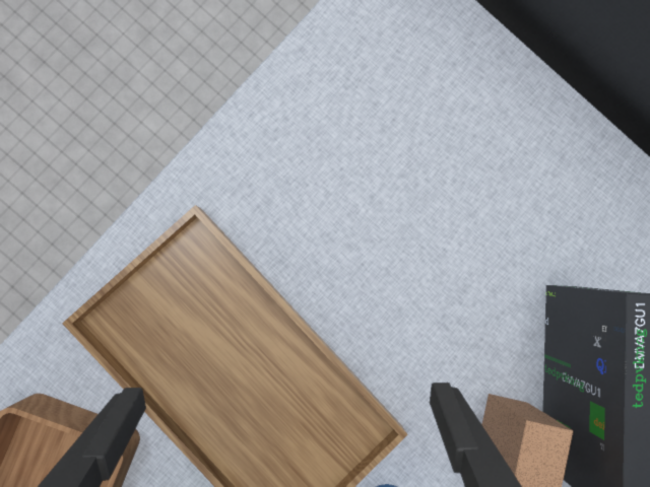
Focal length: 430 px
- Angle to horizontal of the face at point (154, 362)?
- 0°
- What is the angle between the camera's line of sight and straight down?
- 4°
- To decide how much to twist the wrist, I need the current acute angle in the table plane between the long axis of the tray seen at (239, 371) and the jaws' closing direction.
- 48°
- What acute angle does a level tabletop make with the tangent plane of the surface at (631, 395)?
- 1°
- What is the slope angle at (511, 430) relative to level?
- 90°
